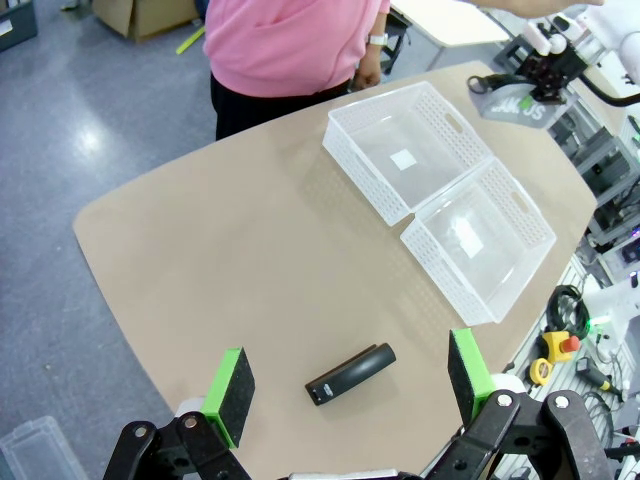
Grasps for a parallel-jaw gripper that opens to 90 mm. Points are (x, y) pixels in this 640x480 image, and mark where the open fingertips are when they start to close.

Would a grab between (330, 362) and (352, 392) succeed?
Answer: Yes

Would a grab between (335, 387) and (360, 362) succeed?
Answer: No

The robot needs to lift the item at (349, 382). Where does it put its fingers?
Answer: [[339, 358], [356, 391]]

